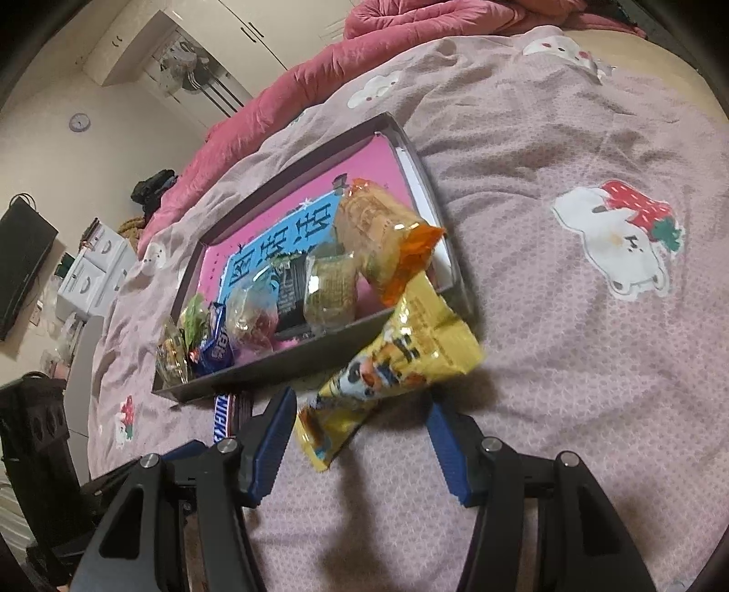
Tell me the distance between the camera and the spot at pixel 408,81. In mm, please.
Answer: 269
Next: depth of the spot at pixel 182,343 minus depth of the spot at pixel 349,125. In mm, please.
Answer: -64
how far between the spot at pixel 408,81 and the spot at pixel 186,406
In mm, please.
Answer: 462
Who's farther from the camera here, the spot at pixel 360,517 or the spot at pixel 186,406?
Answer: spot at pixel 186,406
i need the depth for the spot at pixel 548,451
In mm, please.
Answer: 80
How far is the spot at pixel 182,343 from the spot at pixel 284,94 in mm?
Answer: 618
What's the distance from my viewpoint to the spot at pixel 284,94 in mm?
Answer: 486
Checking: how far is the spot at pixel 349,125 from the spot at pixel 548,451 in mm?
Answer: 354
